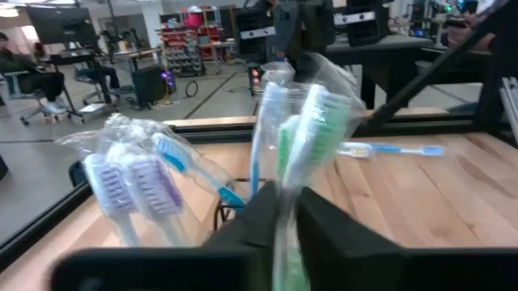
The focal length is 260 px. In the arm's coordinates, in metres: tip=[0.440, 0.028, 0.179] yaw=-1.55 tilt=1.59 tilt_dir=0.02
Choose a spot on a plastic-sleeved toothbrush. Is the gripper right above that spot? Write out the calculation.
Plastic-sleeved toothbrush: at (110, 190)
Spot straight below the gripper: (285, 194)
Error right in the picture: about -0.076 m
Error up in the picture: about 0.004 m
Picture right, in the arm's axes = (cos(yaw), sin(yaw)) = (cos(-1.55), sin(-1.55)) = (0.021, -1.000)
Picture up, in the arm's axes = (-sin(yaw), cos(yaw)) = (1.000, 0.021)
Move = error right * picture right + error up * picture up = -0.076 * (0.021, -1.000) + 0.004 * (1.000, 0.021) = (0.002, 0.076) m
Goal = tip + move = (0.440, 0.028) + (0.002, 0.076) = (0.442, 0.104) m
Distance to move = sqrt(0.002^2 + 0.076^2) = 0.076 m
Lined up (within 0.02 m)? 0.076 >= 0.02, so no
